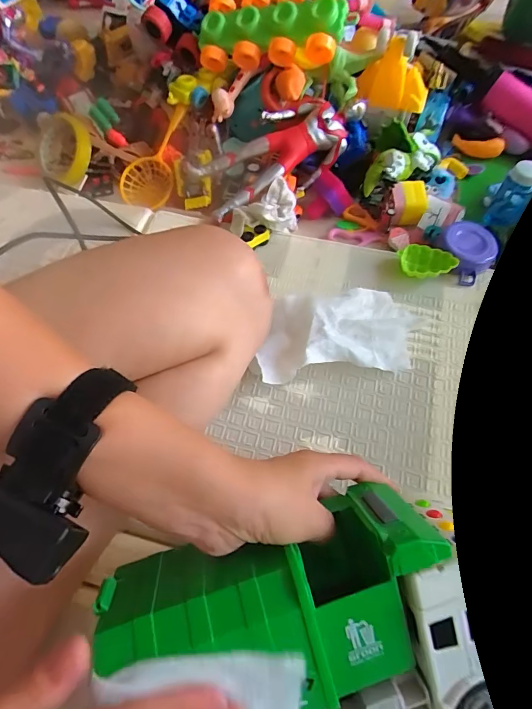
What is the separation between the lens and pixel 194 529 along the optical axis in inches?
8.16

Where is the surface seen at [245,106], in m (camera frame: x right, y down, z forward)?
(-0.029, -0.340, 0.538)

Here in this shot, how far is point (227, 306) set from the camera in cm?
29.5

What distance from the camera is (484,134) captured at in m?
0.575

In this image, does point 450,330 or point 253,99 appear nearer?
point 450,330

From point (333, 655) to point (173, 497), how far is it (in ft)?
0.398

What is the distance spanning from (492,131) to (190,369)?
0.581 meters

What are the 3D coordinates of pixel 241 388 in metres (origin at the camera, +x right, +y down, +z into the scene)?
(-0.026, 0.035, 0.405)

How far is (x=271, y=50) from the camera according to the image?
47.3 cm

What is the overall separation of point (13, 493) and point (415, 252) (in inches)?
17.60

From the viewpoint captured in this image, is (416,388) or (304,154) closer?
(416,388)

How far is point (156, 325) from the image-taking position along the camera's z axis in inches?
10.94

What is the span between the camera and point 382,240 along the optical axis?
51.0 cm

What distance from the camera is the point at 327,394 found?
0.399 m

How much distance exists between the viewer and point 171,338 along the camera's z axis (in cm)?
28.0

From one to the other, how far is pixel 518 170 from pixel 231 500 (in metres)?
0.489

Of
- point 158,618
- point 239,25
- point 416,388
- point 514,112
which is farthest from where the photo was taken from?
point 514,112

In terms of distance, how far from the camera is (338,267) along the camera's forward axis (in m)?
0.479

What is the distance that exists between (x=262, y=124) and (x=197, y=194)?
12.1 cm

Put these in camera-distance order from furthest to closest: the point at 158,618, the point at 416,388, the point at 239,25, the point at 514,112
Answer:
the point at 514,112 → the point at 239,25 → the point at 416,388 → the point at 158,618

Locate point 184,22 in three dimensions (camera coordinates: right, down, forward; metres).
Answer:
(-0.112, -0.457, 0.541)

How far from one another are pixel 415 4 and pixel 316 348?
2.414 feet

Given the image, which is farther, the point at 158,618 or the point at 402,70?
the point at 402,70
